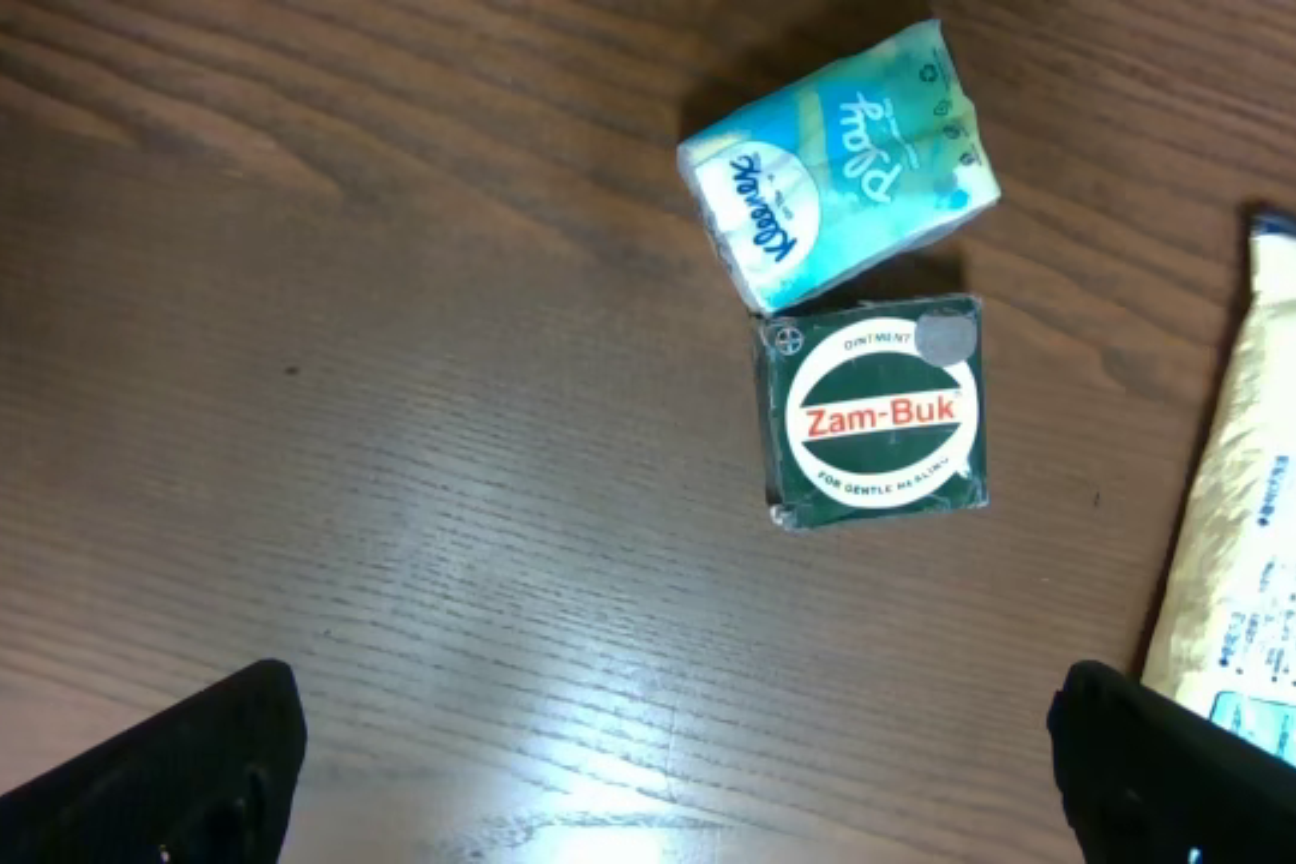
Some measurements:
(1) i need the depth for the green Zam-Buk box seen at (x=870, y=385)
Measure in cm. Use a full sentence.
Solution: The range from the camera to the green Zam-Buk box seen at (x=870, y=385) is 22.3 centimeters.
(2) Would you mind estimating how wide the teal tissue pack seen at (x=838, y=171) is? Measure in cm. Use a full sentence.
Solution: From the image, the width of the teal tissue pack seen at (x=838, y=171) is estimated at 5.0 centimeters.
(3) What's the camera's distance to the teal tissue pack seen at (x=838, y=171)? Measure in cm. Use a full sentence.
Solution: From the viewpoint of this photo, the teal tissue pack seen at (x=838, y=171) is 20.2 centimeters away.
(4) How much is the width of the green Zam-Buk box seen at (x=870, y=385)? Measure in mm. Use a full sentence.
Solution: Measured across, the green Zam-Buk box seen at (x=870, y=385) comes to 63 millimeters.
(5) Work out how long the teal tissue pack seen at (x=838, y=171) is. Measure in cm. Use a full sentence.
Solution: Tip to tip, the teal tissue pack seen at (x=838, y=171) measures about 7.6 centimeters.
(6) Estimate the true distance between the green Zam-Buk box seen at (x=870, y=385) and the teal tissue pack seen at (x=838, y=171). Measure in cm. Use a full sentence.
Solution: The Euclidean distance from the green Zam-Buk box seen at (x=870, y=385) to the teal tissue pack seen at (x=838, y=171) measures 5.9 centimeters.
